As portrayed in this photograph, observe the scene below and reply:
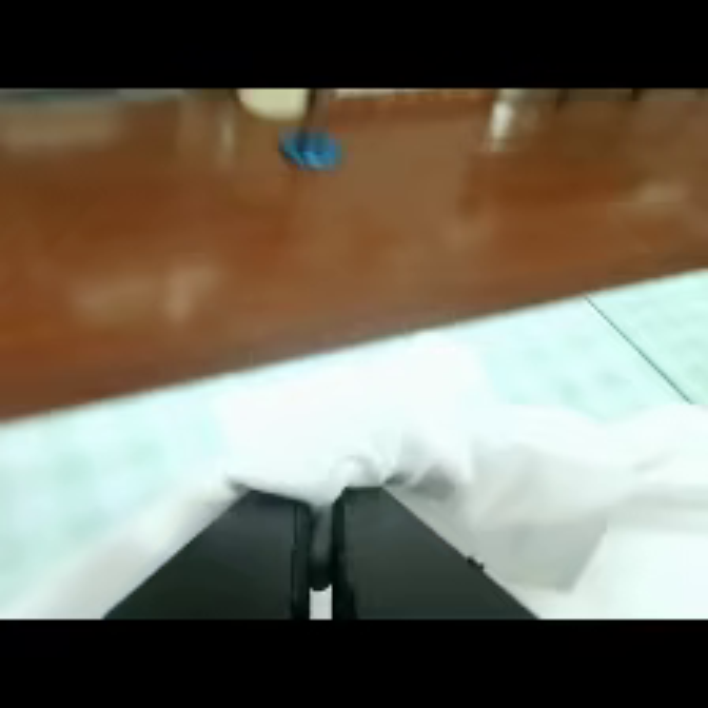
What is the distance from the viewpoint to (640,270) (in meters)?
1.181

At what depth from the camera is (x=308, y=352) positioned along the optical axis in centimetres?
92.2

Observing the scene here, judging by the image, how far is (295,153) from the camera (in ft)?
4.017

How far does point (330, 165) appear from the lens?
48.21 inches
